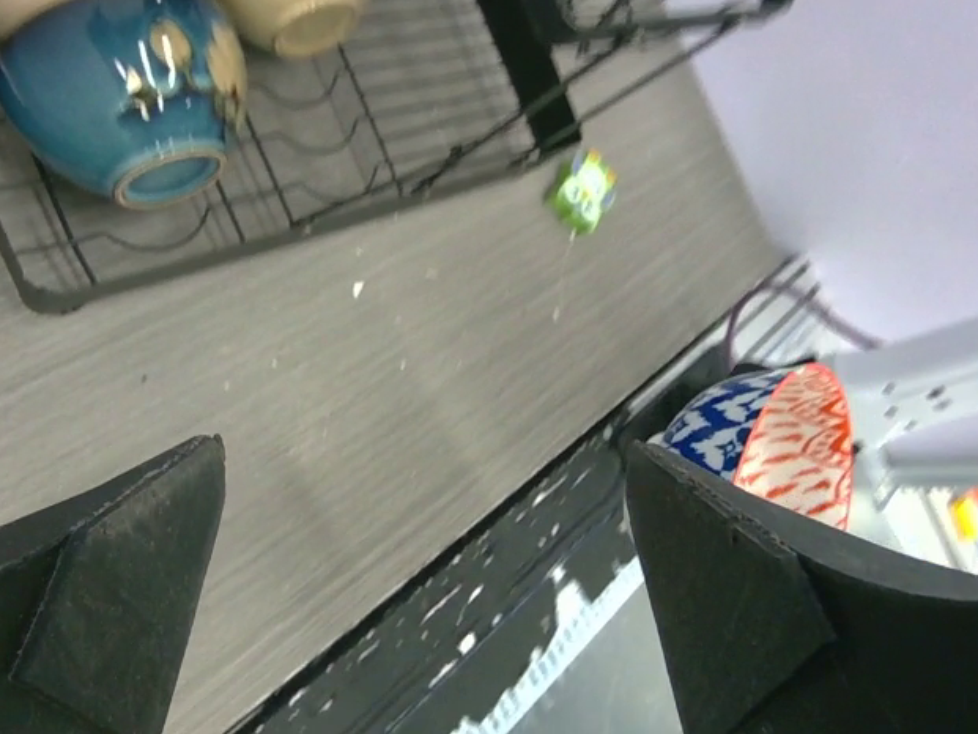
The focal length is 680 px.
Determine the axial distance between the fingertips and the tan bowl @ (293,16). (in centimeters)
32.5cm

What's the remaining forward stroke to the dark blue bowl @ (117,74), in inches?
8.1in

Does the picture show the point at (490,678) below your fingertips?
yes

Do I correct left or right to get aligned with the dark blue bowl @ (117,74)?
left

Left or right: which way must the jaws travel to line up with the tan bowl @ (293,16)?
left

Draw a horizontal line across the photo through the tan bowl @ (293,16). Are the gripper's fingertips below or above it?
below

